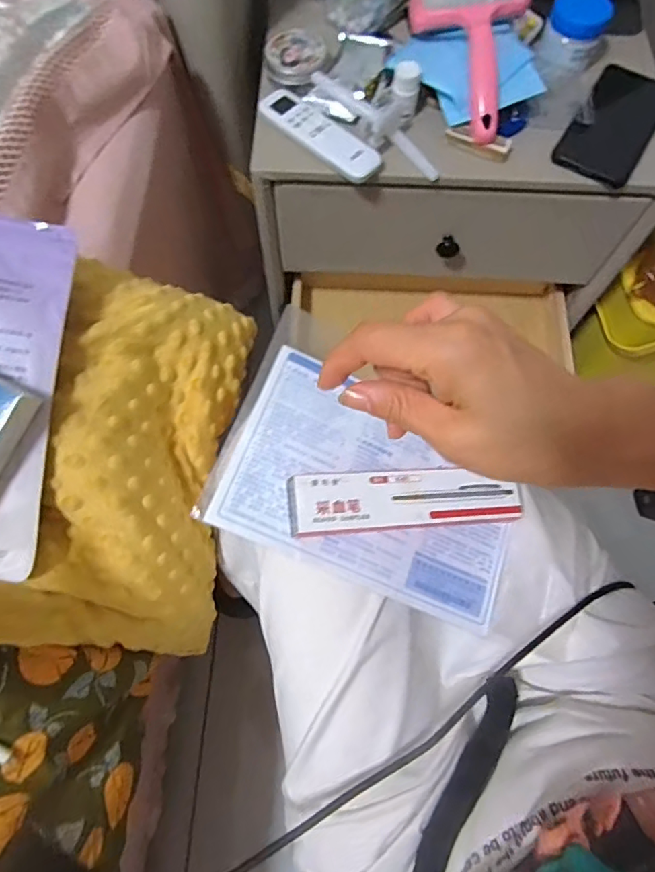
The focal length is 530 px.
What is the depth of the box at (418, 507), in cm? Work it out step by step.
Opposite edges: (288, 510), (519, 490)
True size ≈ 15.8 cm
Size in the image = √((519 − 288)² + (510 − 490)²) = 232 px
Depth = focal length × true size / size in the image = 530 × 15.8 / 232 = 36.1 cm
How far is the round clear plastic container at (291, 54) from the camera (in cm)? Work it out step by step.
Opposite edges: (263, 57), (327, 57)
True size ≈ 6.8 cm
Size in the image = 327 − 263 = 64 px
Depth = focal length × true size / size in the image = 530 × 6.8 / 64 = 56.3 cm
